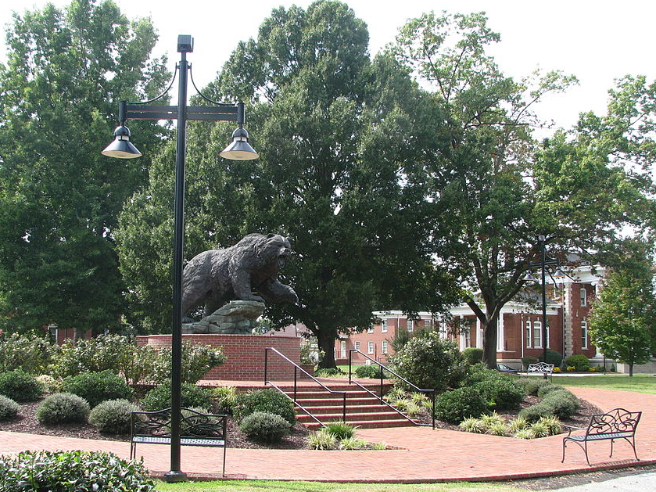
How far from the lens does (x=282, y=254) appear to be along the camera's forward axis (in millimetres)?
18372

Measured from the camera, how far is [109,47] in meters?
35.0

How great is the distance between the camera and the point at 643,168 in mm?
33953

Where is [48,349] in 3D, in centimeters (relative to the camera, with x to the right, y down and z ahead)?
(-851, 314, 1940)

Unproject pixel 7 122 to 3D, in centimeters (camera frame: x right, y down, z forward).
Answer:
(-1579, -608, 3168)

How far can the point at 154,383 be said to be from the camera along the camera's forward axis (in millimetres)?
15107

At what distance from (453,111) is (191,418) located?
1123 inches

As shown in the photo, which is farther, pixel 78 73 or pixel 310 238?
pixel 78 73

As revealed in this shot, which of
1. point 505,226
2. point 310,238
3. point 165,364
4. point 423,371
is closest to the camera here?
point 165,364

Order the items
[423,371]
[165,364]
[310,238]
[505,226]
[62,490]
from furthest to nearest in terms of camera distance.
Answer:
[505,226], [310,238], [423,371], [165,364], [62,490]

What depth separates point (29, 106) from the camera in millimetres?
32024

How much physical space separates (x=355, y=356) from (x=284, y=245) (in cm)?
5028

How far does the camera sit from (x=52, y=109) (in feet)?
105

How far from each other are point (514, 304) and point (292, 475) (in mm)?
52716

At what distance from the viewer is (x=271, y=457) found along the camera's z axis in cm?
1046

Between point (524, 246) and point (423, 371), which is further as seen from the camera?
point (524, 246)

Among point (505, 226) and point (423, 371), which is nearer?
point (423, 371)

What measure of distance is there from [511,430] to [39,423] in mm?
9997

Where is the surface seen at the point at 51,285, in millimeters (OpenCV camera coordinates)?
(-12688, 1831, 29419)

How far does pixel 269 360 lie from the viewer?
1790 centimetres

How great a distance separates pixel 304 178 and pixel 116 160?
11.5m

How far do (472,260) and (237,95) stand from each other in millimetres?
13871

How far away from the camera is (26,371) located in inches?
721
